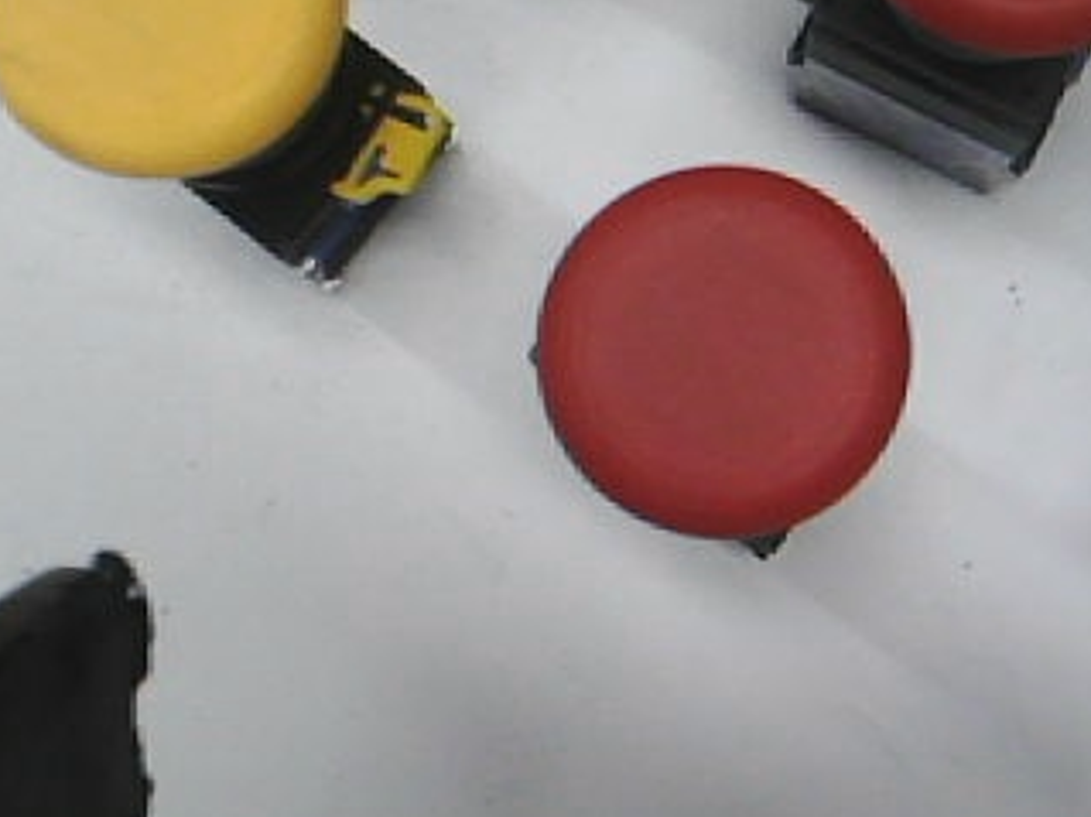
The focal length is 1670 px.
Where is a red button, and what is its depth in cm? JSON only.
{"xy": [719, 350], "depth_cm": 16.7}
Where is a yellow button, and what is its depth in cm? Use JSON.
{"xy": [159, 1], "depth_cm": 17.2}
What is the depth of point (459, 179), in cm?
24.5
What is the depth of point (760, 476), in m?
0.17
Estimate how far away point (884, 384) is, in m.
0.17
